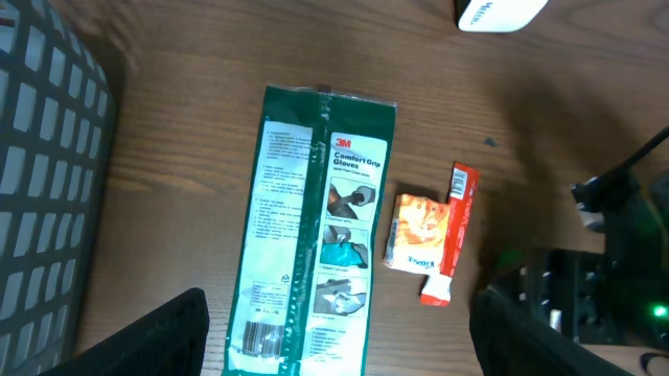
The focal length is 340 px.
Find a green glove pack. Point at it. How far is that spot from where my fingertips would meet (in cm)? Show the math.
Where the fingertips would meet: pixel (333, 308), depth ≈ 9.5 cm
Green glove pack: pixel (298, 327), depth ≈ 32.1 cm
Forward = object depth - fingertip depth = 32.1 - 9.5 = 22.6 cm
Right of the fingertips ≈ -3.6 cm
Down from the fingertips ≈ 9.8 cm
Total distance = sqrt(forward^2 + right^2 + down^2) = sqrt(22.6^2 + (-3.6)^2 + 9.8^2) = 24.9 cm
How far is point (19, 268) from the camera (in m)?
0.202
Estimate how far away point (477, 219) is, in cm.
37.8
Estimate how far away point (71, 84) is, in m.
0.231
